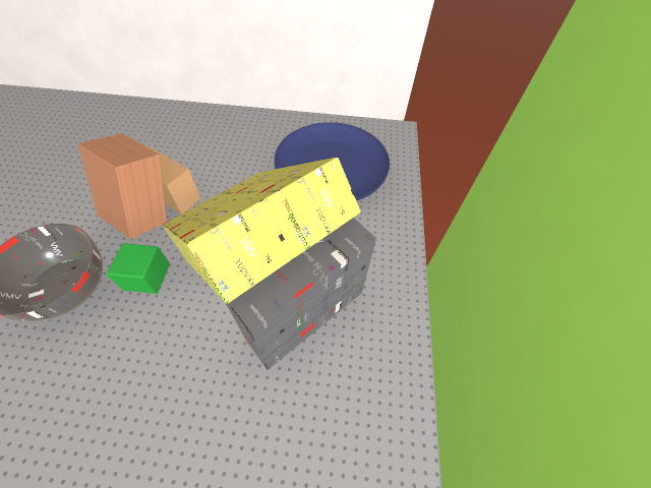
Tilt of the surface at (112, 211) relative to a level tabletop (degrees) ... 71
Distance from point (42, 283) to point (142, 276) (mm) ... 122
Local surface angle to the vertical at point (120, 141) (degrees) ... 71
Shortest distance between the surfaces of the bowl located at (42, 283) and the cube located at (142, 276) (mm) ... 11
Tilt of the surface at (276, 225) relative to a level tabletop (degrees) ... 49
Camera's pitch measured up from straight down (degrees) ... 34
